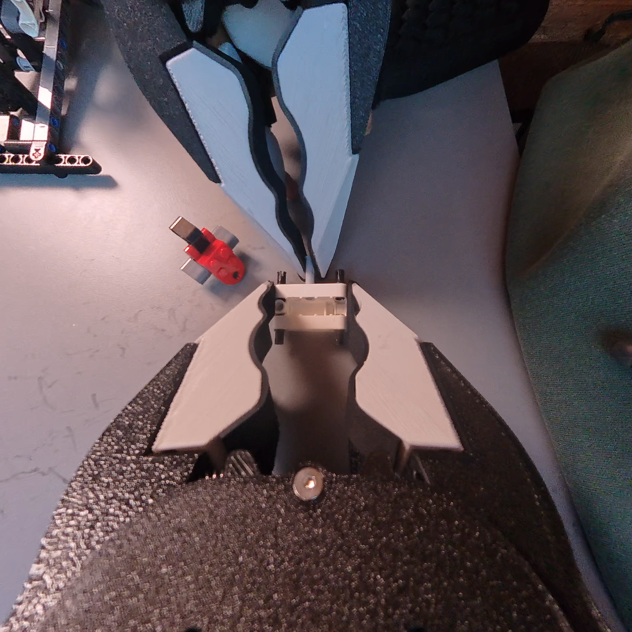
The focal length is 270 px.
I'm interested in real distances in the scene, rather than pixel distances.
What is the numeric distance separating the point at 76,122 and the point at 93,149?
27 mm

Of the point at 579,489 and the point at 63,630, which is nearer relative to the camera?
the point at 63,630

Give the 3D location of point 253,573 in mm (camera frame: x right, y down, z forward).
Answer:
(-10, 40, 41)

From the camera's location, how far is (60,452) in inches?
5.20

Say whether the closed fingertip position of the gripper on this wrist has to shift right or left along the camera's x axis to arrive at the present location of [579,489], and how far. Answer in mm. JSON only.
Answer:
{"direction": "right", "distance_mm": 123}

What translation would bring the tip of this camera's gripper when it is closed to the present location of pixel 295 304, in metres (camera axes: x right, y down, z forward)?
(-0.011, 0.008, -0.008)

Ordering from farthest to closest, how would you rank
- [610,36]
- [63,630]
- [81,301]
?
[610,36]
[81,301]
[63,630]

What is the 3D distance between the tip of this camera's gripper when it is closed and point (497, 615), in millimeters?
131

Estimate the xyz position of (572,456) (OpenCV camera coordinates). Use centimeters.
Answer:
(12.1, 6.6, 12.5)

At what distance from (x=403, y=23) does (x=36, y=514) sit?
352 mm

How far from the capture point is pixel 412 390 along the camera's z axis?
0.077 m

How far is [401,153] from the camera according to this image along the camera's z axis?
0.591ft

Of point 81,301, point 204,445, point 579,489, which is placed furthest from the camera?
point 81,301

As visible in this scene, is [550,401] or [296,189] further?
[296,189]

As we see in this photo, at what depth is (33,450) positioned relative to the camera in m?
0.132

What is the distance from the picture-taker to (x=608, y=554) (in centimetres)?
11.9

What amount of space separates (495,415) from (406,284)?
0.099 meters

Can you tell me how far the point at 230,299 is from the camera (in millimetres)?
154

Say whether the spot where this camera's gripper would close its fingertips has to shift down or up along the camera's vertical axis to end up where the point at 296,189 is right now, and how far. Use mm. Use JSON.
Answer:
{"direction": "up", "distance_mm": 68}

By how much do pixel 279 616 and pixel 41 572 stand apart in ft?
0.140

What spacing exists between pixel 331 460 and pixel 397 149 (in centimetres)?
19.9

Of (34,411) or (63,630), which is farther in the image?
(34,411)

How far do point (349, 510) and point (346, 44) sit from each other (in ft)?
0.422

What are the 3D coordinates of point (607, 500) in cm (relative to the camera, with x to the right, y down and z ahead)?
(12.9, 8.1, 11.7)

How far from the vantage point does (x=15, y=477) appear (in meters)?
0.129

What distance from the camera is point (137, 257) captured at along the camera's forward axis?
0.158 metres

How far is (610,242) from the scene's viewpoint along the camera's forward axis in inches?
4.36
